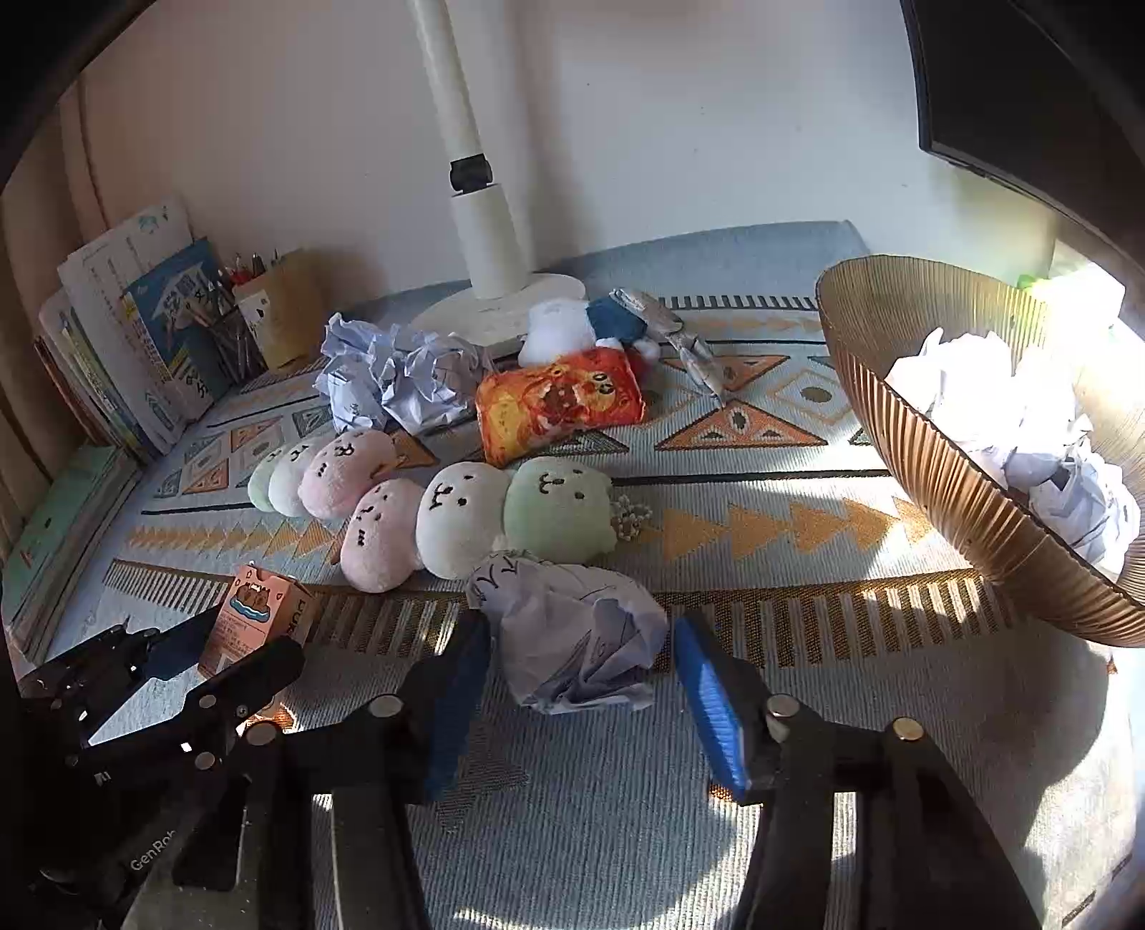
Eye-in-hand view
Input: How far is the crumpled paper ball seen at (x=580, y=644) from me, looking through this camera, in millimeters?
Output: around 111 mm
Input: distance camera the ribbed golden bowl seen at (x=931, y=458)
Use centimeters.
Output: around 9 cm
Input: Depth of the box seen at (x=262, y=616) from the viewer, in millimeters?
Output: around 135 mm
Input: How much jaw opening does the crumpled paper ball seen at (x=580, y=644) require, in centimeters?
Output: around 5 cm
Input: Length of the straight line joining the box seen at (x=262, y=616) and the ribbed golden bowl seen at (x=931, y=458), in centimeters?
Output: around 23 cm
